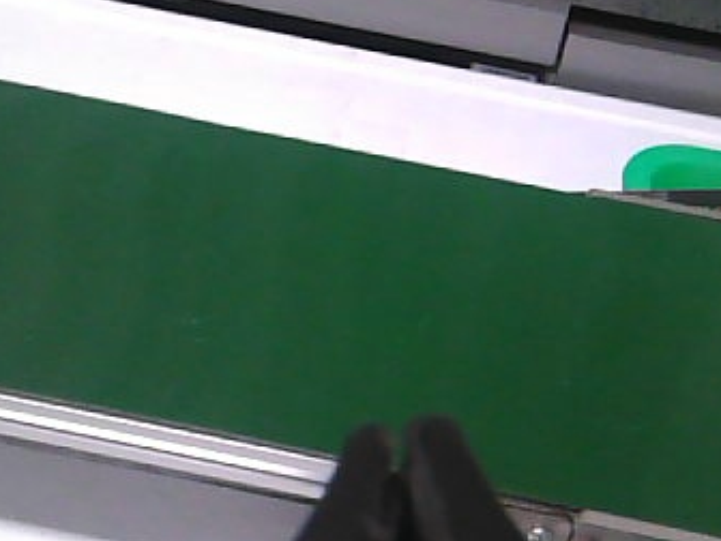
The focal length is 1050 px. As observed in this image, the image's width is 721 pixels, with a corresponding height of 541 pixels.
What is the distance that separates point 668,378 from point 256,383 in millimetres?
137

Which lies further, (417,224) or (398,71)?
(398,71)

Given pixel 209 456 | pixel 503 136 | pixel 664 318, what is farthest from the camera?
pixel 503 136

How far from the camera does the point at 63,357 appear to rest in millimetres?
334

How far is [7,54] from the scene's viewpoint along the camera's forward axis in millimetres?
553

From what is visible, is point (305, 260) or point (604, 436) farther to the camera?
point (305, 260)

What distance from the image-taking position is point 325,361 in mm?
344

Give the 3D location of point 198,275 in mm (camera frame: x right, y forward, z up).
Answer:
(-56, 365, -2)

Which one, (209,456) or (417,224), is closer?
(209,456)

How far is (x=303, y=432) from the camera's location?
0.323 metres

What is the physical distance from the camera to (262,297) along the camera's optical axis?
36.1 centimetres

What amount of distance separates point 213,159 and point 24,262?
0.084 m

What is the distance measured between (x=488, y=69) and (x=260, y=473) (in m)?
0.346

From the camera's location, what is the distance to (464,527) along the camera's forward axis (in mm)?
90

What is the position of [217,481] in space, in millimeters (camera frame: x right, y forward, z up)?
(-43, 324, -63)

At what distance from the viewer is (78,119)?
0.418 m

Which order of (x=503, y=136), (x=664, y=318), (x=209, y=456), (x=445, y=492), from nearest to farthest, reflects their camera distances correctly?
(x=445, y=492)
(x=209, y=456)
(x=664, y=318)
(x=503, y=136)

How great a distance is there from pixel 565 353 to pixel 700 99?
0.948 ft

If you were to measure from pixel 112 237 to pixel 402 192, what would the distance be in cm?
11.0

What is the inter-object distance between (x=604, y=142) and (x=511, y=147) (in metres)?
0.052

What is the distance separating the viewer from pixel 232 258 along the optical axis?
37.3cm

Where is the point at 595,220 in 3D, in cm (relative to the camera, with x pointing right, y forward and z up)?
(9.1, 40.7, 2.0)

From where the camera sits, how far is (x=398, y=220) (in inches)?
15.60
